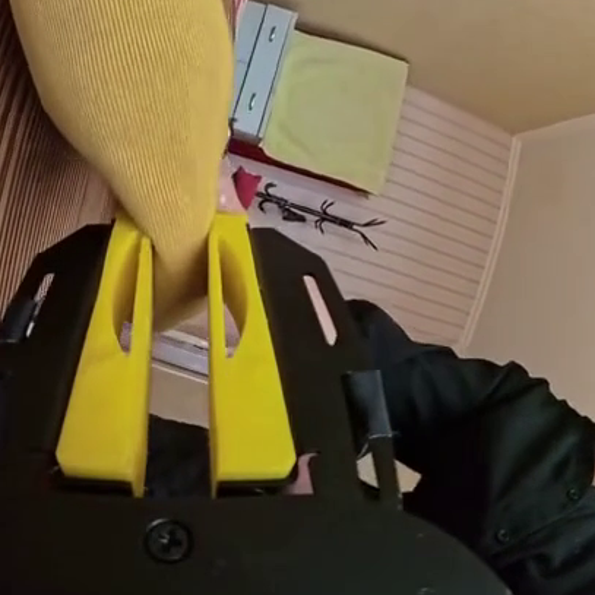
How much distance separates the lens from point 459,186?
10.614 feet

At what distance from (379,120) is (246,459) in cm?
286.1

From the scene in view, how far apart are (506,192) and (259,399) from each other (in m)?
3.906

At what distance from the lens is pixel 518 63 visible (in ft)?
7.231

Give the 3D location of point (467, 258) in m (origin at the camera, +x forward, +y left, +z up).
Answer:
(3.352, -1.418, 0.281)

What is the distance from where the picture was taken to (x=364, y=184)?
270.3cm

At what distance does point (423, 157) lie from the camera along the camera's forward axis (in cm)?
306.8

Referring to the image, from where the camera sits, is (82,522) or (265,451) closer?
(82,522)

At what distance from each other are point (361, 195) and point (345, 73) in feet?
2.802

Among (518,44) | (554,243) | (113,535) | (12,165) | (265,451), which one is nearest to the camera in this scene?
(113,535)

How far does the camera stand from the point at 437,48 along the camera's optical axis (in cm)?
232.1

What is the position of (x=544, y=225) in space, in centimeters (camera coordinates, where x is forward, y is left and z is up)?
(293.5, -192.9, 45.7)

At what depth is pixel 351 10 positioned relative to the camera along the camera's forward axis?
2.096 meters

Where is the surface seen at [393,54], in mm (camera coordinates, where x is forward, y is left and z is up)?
(2540, -752, 1613)

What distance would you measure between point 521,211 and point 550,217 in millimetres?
385

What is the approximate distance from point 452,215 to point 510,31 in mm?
1553

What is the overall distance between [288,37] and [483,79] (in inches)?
55.73

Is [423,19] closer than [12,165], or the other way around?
[12,165]

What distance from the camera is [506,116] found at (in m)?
3.013

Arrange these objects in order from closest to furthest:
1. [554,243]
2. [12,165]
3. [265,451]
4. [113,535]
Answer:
[113,535] → [265,451] → [12,165] → [554,243]

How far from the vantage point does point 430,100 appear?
3002 mm

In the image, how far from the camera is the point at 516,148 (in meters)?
3.328

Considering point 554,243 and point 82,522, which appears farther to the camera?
point 554,243
